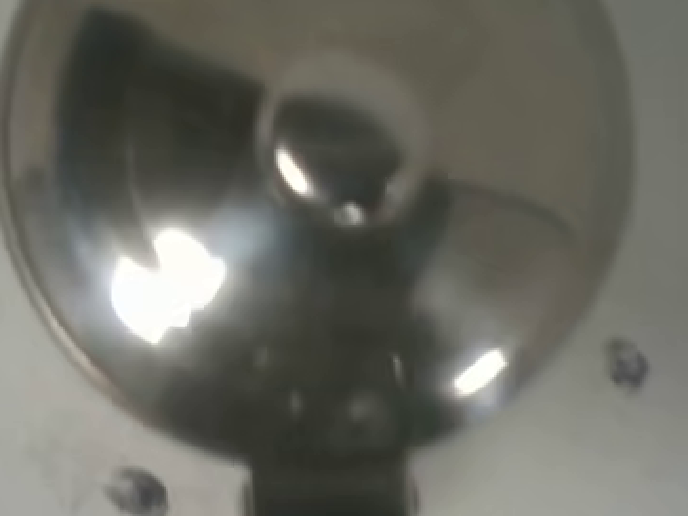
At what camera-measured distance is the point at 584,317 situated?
22.9cm

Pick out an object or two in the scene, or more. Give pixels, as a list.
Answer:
- teapot (210, 141)

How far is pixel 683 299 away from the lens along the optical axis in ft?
0.76

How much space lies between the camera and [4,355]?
219 millimetres

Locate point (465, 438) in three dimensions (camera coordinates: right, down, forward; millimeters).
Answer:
(24, 36, 228)

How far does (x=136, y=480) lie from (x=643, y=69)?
126mm

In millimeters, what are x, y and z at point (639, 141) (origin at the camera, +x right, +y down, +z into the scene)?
(57, -22, 232)

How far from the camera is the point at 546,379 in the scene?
0.23 m

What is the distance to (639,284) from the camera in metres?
0.23

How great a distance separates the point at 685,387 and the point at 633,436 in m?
0.01

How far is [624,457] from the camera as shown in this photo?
0.758 feet

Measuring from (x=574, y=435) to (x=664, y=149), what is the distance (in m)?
0.06

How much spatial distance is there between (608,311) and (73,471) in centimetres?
10.9

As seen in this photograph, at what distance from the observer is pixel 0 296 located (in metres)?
0.22

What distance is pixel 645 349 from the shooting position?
0.761 feet
